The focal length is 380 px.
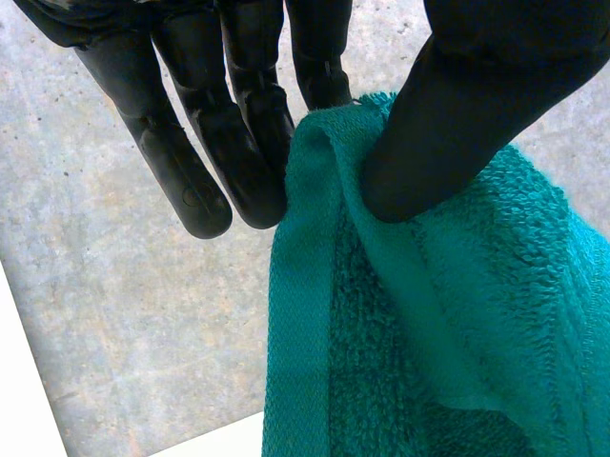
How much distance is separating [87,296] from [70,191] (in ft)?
0.550

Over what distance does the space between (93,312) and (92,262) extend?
0.263 feet

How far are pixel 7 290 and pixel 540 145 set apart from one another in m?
0.960

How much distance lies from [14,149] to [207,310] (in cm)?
38.9

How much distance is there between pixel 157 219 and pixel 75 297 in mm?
175

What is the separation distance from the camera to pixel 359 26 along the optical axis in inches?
26.28

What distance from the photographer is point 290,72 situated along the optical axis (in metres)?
0.645

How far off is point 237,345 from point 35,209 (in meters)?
0.382

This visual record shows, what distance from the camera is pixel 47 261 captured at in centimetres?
57.8

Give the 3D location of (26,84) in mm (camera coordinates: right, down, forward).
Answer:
(-435, -230, 577)

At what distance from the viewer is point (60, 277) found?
1.906ft

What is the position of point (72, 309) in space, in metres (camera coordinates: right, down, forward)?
(-0.366, 0.123, 0.583)

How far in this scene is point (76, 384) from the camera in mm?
582

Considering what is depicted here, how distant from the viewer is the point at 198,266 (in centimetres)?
61.5

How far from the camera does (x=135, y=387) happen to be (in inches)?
23.47

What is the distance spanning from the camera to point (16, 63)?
57.5 cm

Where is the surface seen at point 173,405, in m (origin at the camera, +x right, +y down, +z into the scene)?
(-0.215, 0.283, 0.605)

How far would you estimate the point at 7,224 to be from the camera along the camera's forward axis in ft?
1.871
